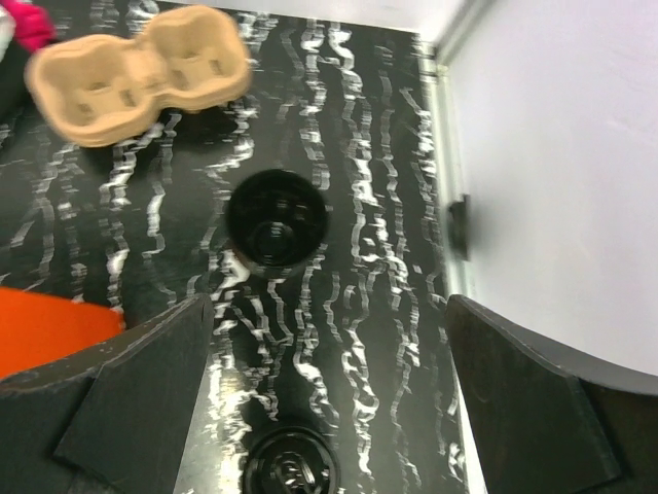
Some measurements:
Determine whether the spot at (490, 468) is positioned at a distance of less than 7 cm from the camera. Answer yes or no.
No.

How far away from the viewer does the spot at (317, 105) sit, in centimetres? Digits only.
52.8

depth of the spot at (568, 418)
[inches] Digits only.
2.9

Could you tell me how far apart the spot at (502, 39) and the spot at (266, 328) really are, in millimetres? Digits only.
444

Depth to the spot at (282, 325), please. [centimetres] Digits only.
45.6

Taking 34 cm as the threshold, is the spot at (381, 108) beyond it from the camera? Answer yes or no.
Yes.

